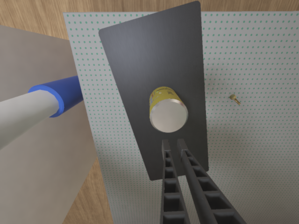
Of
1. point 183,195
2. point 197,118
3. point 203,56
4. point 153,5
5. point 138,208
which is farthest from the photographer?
point 153,5

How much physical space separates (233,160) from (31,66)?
0.85 meters

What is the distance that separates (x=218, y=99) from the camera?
32.9 cm

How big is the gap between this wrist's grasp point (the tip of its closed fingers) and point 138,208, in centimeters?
57.1

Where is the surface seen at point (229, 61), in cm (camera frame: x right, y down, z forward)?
(19.4, -12.2, 29.0)

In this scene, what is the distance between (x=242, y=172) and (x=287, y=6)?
1.15m

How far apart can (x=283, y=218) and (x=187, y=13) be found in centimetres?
98.2

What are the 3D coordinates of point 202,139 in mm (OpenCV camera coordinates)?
(170, 88, 384)

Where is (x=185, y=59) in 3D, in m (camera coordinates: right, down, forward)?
(0.086, -0.127, 0.287)

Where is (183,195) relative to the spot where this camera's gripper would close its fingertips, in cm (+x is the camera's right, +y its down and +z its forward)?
(11.6, 31.2, 36.7)

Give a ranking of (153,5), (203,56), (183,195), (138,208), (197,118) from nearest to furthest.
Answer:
(203,56) < (197,118) < (183,195) < (138,208) < (153,5)

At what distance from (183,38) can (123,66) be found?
15.3 cm

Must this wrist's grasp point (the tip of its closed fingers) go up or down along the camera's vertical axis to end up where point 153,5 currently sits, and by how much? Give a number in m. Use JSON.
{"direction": "up", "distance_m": 0.745}

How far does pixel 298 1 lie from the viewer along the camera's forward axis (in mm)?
792

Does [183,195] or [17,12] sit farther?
[17,12]

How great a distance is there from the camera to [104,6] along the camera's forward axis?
796mm

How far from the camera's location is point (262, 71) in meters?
0.30

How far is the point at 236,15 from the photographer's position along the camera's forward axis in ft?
0.83

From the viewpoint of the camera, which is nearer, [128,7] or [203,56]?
[203,56]

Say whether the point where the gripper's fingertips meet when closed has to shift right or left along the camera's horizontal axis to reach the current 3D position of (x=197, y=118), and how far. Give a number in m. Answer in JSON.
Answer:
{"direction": "right", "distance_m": 0.115}

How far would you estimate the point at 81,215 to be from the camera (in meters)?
1.82

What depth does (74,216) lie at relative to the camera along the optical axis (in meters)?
1.83

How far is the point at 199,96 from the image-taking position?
0.33m

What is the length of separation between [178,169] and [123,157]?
204mm

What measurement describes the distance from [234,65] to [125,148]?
38.5 centimetres

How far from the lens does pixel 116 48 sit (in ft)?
0.91
